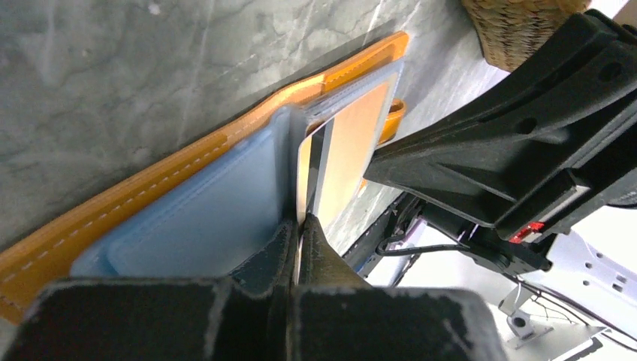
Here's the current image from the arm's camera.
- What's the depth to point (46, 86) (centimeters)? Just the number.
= 5.6
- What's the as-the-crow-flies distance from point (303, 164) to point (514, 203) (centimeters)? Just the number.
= 12.2
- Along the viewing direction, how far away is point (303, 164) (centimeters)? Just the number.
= 11.6
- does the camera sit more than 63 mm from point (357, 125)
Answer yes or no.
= yes
